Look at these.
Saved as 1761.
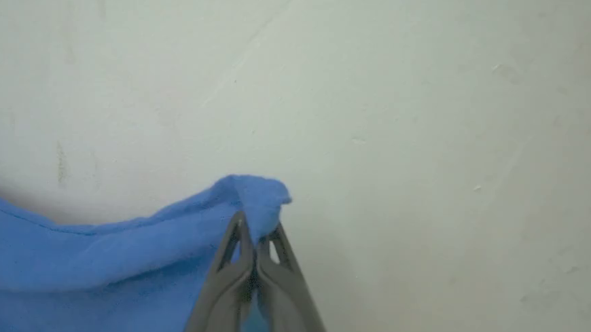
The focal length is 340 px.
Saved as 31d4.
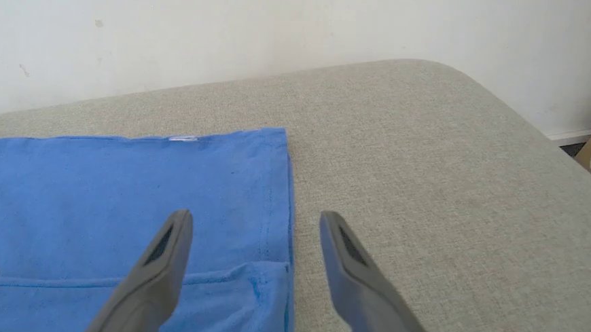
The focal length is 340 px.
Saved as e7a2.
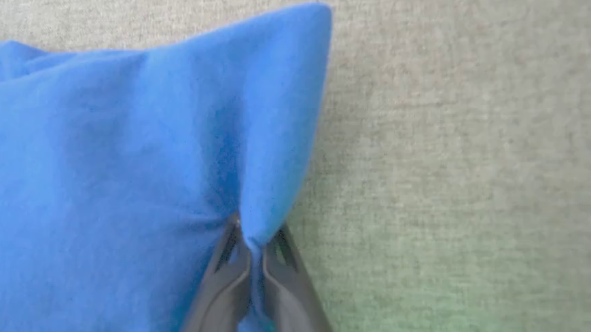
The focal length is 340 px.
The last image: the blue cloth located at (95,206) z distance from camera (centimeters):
9.0
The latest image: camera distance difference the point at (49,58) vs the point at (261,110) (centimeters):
2.7
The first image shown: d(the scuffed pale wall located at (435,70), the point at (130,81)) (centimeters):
13.6
